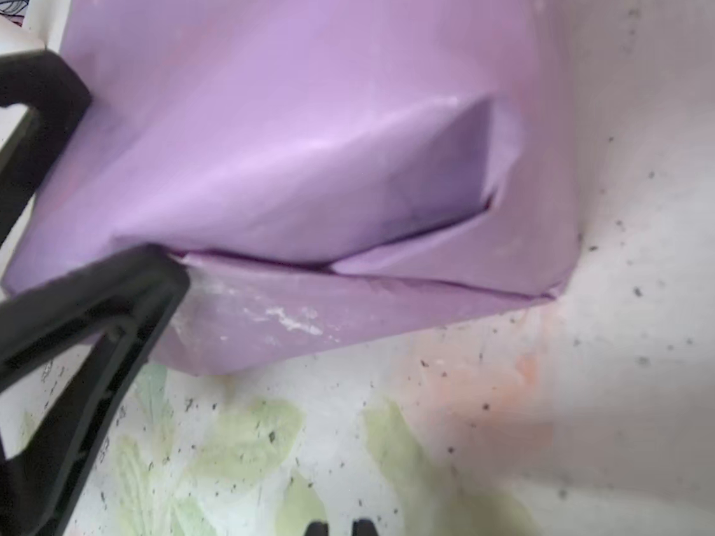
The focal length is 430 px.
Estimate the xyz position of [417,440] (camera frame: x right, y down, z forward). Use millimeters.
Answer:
(17, 46, 119)

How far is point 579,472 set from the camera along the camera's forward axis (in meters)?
0.10

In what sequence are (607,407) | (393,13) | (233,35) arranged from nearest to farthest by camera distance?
1. (393,13)
2. (233,35)
3. (607,407)

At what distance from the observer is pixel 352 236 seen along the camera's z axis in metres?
0.07

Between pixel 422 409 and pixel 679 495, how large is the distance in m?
0.06

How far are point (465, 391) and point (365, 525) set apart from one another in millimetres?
44

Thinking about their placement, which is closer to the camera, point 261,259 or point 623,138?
point 261,259

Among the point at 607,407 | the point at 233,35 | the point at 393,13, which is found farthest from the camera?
the point at 607,407

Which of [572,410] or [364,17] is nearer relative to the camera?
[364,17]

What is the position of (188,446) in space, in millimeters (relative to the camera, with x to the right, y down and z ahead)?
(-71, 71, 172)

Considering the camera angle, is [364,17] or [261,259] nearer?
[364,17]

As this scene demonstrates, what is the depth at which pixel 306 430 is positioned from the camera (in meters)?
0.14

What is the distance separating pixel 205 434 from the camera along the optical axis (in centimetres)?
16.8

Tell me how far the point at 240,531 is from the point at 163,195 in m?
0.12

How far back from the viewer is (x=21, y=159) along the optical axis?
0.389 ft

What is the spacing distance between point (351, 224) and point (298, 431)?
96 millimetres

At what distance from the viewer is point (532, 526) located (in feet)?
0.32

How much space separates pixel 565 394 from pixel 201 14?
11.3cm

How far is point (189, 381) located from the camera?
183mm

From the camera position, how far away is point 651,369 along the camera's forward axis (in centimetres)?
9.4

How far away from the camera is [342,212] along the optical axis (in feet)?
0.21

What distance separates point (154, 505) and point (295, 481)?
8.3 cm

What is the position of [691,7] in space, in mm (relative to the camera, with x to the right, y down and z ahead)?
(79, -58, 111)
